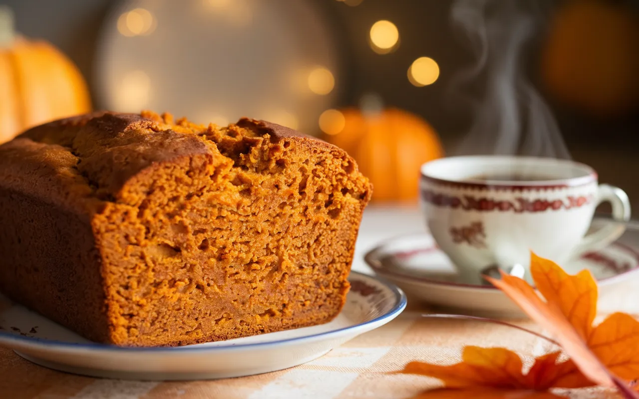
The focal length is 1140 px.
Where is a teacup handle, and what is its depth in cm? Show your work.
Pixel: (611, 227)
Endpoints: (574, 256), (623, 190)
Apparent span = √((623 − 574)² + (256 − 190)²) = 82 px
Actual span ≈ 4.4 cm
Distance from the camera = focal length × actual span / apparent span = 1140 × 4.4 / 82 = 61.2 cm
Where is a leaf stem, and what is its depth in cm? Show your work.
Pixel: (488, 321)
Endpoints: (422, 313), (560, 345)
Apparent span = √((560 − 422)² + (345 − 313)²) = 142 px
Actual span ≈ 7.0 cm
Distance from the camera = focal length × actual span / apparent span = 1140 × 7.0 / 142 = 56.2 cm
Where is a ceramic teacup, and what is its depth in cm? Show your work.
Pixel: (515, 209)
Endpoints: (422, 207), (629, 213)
Apparent span = √((629 − 422)² + (213 − 207)²) = 207 px
Actual span ≈ 10.8 cm
Distance from the camera = focal length × actual span / apparent span = 1140 × 10.8 / 207 = 59.5 cm
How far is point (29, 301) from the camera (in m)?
0.548
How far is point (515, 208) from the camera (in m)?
0.581
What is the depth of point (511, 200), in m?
0.581
